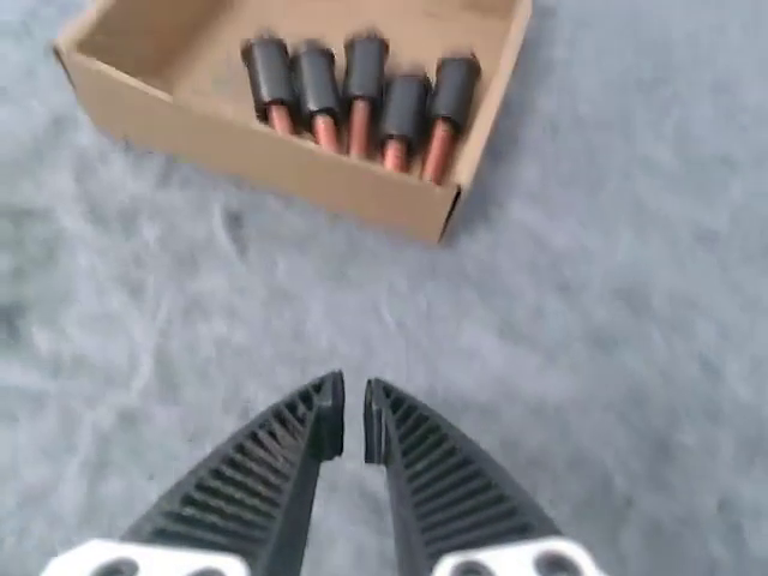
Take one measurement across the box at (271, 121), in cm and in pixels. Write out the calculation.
Real size ≈ 15.9 cm
Edge pixels: (93, 121), (496, 121)
Apparent size = 496 − 93 = 403 px
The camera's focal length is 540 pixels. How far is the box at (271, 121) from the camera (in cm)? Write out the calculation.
Depth = focal length × real size / apparent size = 540 × 15.9 / 403 = 21.3 cm
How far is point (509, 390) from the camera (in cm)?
18.5
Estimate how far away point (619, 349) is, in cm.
19.4
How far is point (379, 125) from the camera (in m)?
0.23
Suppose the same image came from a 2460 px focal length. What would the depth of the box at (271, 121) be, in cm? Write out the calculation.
Depth = focal length × real size / apparent size = 2460 × 15.9 / 403 = 97.1 cm
